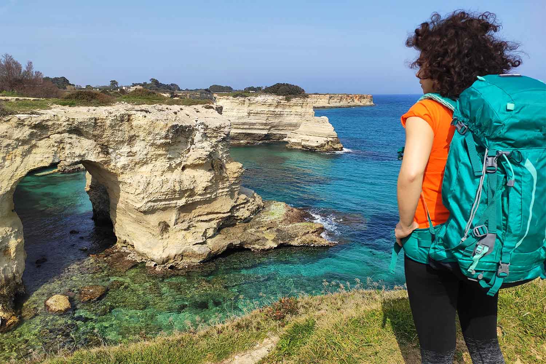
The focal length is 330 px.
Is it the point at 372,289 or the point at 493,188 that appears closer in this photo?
the point at 493,188

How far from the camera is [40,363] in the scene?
6.29 meters

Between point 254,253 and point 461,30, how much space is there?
14211mm

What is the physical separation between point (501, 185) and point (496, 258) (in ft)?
1.50

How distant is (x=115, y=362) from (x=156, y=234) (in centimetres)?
888

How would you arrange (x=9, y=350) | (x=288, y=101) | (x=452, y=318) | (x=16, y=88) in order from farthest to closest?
(x=288, y=101), (x=16, y=88), (x=9, y=350), (x=452, y=318)

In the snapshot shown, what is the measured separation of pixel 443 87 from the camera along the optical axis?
2367mm

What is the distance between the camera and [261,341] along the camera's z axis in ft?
18.3

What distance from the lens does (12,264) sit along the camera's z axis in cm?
1086

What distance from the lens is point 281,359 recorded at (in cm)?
486

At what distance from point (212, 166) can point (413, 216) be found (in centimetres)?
1364

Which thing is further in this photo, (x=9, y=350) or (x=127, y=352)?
(x=9, y=350)

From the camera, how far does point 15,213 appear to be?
11.0m

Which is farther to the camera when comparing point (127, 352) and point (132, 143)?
point (132, 143)

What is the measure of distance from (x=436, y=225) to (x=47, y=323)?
38.8 feet

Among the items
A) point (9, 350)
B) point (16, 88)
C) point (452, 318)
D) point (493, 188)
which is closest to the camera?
point (493, 188)

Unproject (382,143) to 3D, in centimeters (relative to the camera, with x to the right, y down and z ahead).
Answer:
(1641, -574, 4997)

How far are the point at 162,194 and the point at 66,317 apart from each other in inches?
207

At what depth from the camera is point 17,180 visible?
10.6 metres

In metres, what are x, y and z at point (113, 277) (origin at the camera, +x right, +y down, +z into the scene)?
(-6.16, 3.68, 12.93)

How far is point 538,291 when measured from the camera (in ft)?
18.0

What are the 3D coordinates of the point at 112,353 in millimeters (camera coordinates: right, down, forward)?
(-2804, 2989, 5832)

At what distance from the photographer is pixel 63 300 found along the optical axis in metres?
11.0
